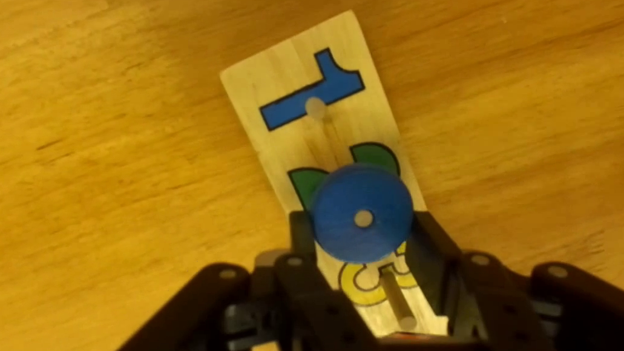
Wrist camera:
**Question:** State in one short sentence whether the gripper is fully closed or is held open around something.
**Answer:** The gripper is partly open, with its fingers on either side of a blue disk.

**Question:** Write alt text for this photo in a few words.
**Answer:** Robot gripper holding a blue disk over a numbered wooden board

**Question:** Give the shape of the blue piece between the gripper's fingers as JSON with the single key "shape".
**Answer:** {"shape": "round"}

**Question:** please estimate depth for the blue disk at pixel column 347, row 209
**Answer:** 16.3 centimeters

